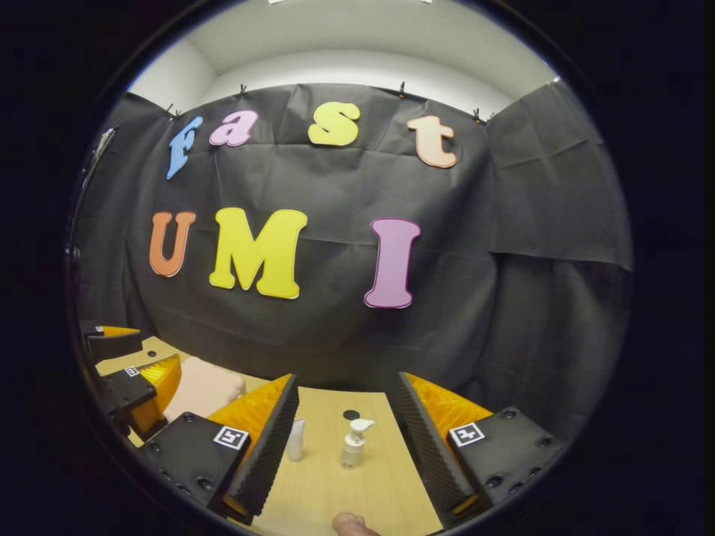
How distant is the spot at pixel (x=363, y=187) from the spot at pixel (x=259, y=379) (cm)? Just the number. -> 88.3
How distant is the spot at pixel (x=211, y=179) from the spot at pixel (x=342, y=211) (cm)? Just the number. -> 56.8
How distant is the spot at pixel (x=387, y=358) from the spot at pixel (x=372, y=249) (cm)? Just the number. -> 43.9
